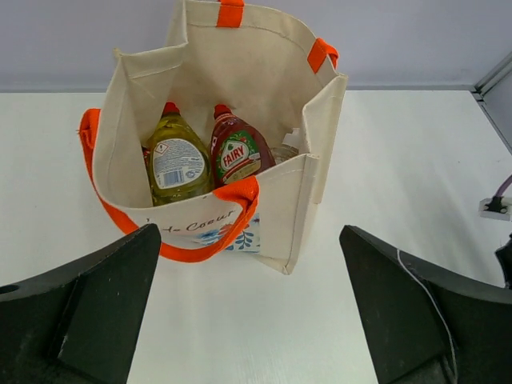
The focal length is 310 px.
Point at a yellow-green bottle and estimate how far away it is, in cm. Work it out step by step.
Position in the image: (180, 171)
Opposite edges: (150, 156), (204, 147)
Size in the image = sqrt((204 - 150)^2 + (156 - 147)^2) = 55 px
Real size ≈ 7.9 cm
Depth = focal length * real size / size in the image = 310 * 7.9 / 55 = 44.5 cm
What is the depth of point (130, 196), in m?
0.319
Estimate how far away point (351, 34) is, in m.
0.615
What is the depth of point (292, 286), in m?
0.479
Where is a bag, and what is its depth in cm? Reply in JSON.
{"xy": [251, 59], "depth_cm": 45.9}
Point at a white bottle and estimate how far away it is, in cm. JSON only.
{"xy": [286, 151], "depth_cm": 45.7}
